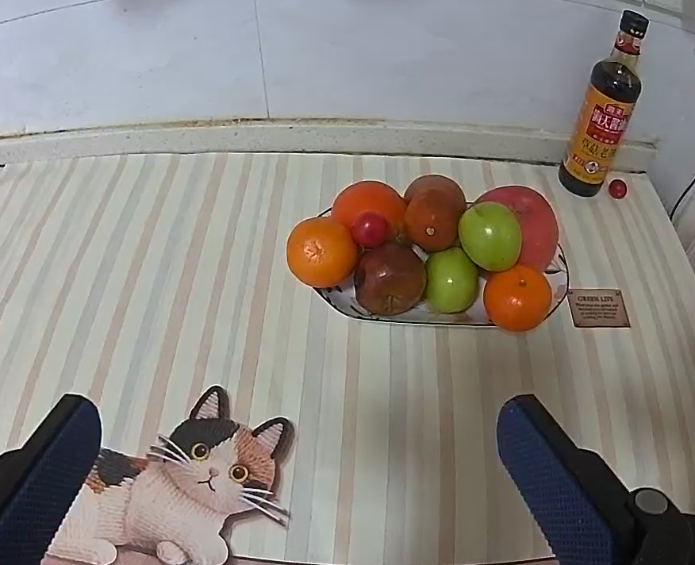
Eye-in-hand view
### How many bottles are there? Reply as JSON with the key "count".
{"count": 1}

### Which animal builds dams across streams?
The beaver

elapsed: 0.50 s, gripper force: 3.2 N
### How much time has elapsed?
The elapsed time is 0.50 s.

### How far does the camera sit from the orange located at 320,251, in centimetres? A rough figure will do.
~42 cm

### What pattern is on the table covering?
Stripes

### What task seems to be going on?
A gripper seems to be getting ready to handle the fruit on the plate.

